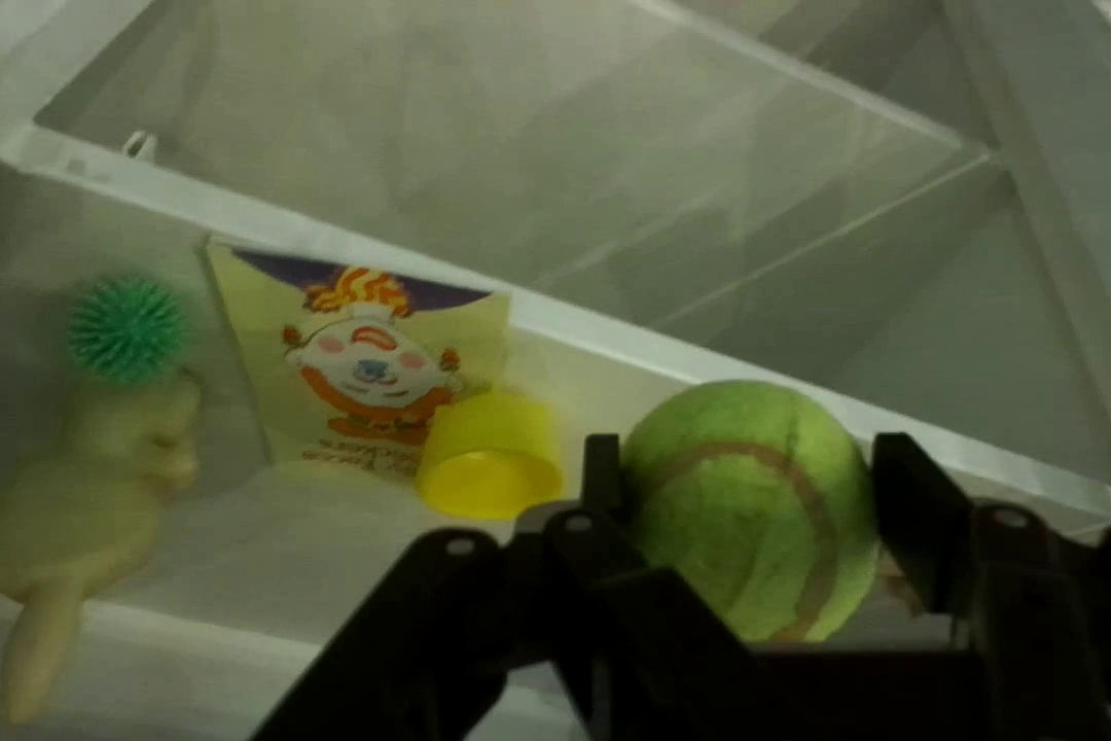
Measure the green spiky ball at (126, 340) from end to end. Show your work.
Real size ≈ 3.7 cm
Endpoints: (126, 278), (126, 383)
Size in the image = 383 - 278 = 105 px
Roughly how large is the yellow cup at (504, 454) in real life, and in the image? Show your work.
Real size ≈ 5.2 cm
Endpoints: (423, 454), (558, 454)
Size in the image = 558 - 423 = 135 px
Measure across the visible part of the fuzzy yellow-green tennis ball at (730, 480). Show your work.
Real size ≈ 5.7 cm
Endpoints: (650, 413), (865, 593)
Size in the image = sqrt((865 - 650)^2 + (593 - 413)^2) = 280 px
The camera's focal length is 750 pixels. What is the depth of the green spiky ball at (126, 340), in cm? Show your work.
Distance from the camera = focal length * real size / size in the image = 750 * 3.7 / 105 = 26.4 cm
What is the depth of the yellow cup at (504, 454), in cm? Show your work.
Distance from the camera = focal length * real size / size in the image = 750 * 5.2 / 135 = 28.9 cm
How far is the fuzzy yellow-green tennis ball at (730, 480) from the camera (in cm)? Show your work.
Distance from the camera = focal length * real size / size in the image = 750 * 5.7 / 280 = 15.3 cm
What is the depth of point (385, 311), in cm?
27.0
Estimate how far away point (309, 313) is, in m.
0.273
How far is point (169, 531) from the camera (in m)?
0.432
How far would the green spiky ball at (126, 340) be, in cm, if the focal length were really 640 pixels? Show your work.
Distance from the camera = focal length * real size / size in the image = 640 * 3.7 / 105 = 22.6 cm
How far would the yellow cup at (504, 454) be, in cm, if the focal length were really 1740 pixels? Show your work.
Distance from the camera = focal length * real size / size in the image = 1740 * 5.2 / 135 = 67.0 cm
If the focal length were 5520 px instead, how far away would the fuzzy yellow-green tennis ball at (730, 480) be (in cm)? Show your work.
Distance from the camera = focal length * real size / size in the image = 5520 * 5.7 / 280 = 112.4 cm
